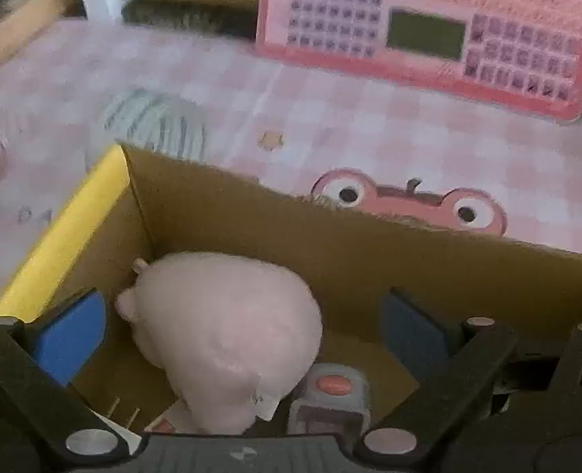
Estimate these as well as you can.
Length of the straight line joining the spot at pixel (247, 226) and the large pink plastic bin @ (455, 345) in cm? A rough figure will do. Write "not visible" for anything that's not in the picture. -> not visible
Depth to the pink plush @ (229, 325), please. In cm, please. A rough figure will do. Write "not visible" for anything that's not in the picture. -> Approximately 21 cm.
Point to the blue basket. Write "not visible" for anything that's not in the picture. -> not visible
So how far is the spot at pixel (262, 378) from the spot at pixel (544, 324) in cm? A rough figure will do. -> Approximately 13 cm.
